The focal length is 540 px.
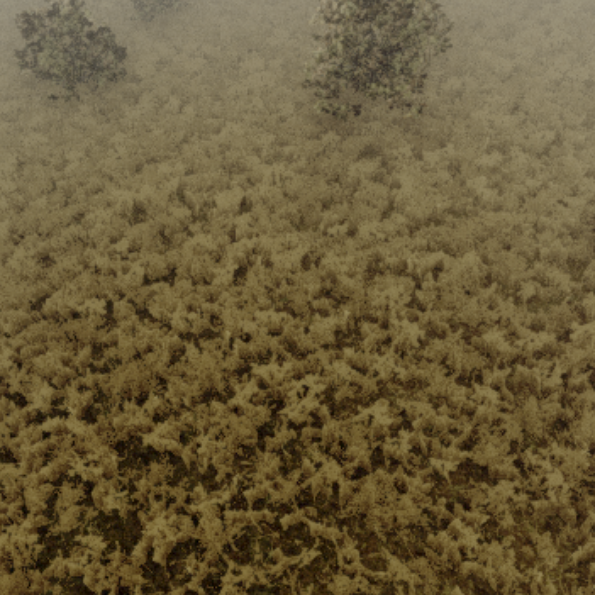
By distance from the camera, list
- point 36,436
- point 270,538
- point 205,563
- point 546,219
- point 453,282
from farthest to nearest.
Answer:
1. point 546,219
2. point 453,282
3. point 36,436
4. point 270,538
5. point 205,563

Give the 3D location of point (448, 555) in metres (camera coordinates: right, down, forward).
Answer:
(1.80, 3.12, 7.29)

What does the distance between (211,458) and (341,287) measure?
3.62 m

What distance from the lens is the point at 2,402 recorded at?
854 cm

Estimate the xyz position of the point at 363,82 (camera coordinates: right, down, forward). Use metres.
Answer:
(1.43, -4.83, 11.88)

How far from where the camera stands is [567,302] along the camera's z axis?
1008 cm

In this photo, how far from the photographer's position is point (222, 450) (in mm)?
8030

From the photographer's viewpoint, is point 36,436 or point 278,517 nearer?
point 278,517

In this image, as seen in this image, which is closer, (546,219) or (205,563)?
(205,563)

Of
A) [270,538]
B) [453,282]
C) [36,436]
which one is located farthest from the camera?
[453,282]

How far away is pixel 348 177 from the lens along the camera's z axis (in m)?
12.4

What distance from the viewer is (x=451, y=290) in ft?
33.3

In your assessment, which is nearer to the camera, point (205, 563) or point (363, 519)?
point (205, 563)

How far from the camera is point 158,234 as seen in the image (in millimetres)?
11400

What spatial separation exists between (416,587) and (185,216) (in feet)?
27.4

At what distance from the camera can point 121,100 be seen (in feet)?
50.0

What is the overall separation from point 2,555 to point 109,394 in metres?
2.66

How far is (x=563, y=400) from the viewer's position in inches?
346

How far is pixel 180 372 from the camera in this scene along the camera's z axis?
29.9ft

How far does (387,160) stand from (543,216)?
3649 mm

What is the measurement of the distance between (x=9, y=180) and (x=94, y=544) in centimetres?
915

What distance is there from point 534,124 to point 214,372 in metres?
10.4

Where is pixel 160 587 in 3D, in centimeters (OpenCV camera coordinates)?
(-178, 362, 708)
